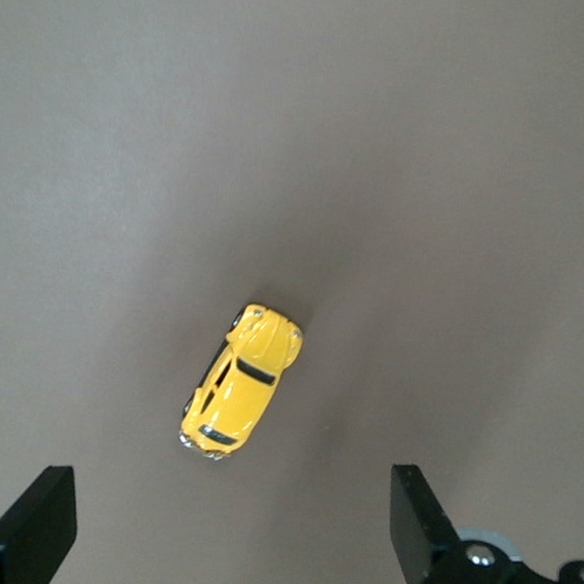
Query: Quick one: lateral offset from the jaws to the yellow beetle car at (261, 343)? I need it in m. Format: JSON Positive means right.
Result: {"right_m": 0.006}
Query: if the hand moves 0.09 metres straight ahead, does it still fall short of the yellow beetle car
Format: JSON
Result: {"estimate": true}
